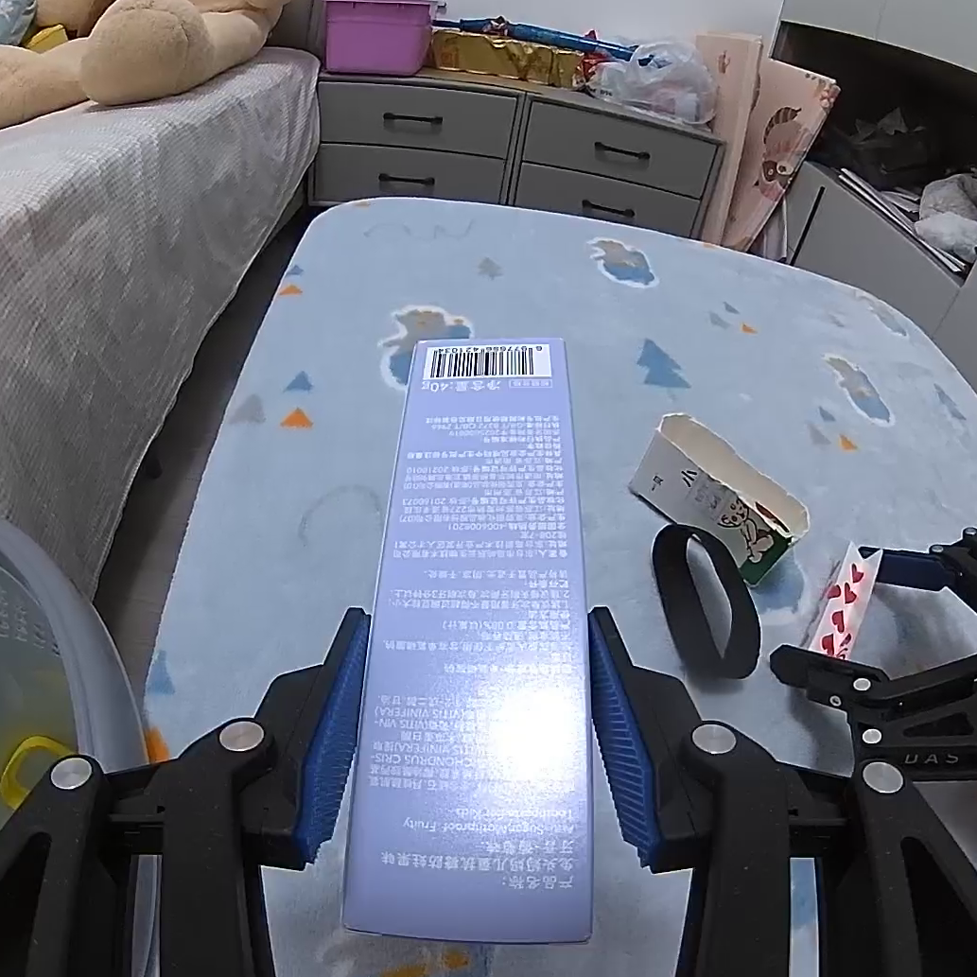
[INFO] the long lilac toothpaste box grasp width: 0.042 m.
[INFO] more distant: the blue blanket-covered table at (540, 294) or the long lilac toothpaste box: The blue blanket-covered table.
[INFO] d(the blue blanket-covered table, the long lilac toothpaste box at (483, 606)): 0.326 m.
